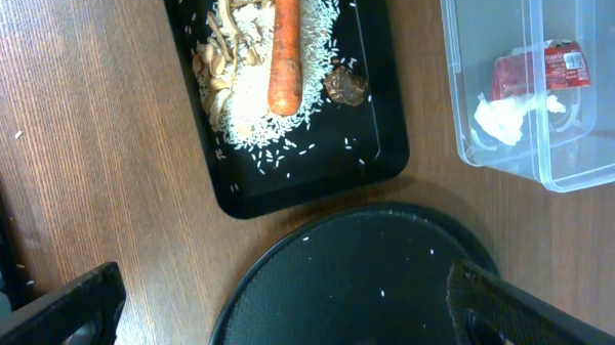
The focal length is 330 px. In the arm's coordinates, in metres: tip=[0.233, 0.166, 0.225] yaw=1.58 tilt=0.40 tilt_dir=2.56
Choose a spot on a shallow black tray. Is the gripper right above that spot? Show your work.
Shallow black tray: pixel (326, 171)
Spot straight below the gripper: (232, 165)
Gap right in the image ≈ 0.096 m
Gap up in the image ≈ -0.008 m
Image right, in the arm's axes = (cos(yaw), sin(yaw)) = (cos(1.58), sin(1.58)) = (-0.009, 1.000)
Image up, in the arm's axes = (-sin(yaw), cos(yaw)) = (-1.000, -0.009)
Move = gap right × image right + gap up × image up = 0.096 × (-0.009, 1.000) + (-0.008) × (-1.000, -0.009) = (0.007, 0.096) m
New position = tip + move = (0.233, 0.166) + (0.007, 0.096) = (0.240, 0.262) m
Distance to move = √(0.007² + 0.096²) = 0.096 m
Lined up (within 0.02 m)? 0.096 ≥ 0.02, so no
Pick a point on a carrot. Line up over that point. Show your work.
Carrot: pixel (285, 83)
Spot straight below the gripper: (232, 165)
Gap right in the image ≈ 0.042 m
Gap up in the image ≈ 0.075 m
Image right, in the arm's axes = (cos(yaw), sin(yaw)) = (cos(1.58), sin(1.58)) = (-0.009, 1.000)
Image up, in the arm's axes = (-sin(yaw), cos(yaw)) = (-1.000, -0.009)
Move = gap right × image right + gap up × image up = 0.042 × (-0.009, 1.000) + 0.075 × (-1.000, -0.009) = (-0.075, 0.041) m
New position = tip + move = (0.233, 0.166) + (-0.075, 0.041) = (0.158, 0.207) m
Distance to move = √((-0.075)² + 0.041²) = 0.085 m
Lined up before the move (within 0.02 m)? 0.085 ≥ 0.02, so no
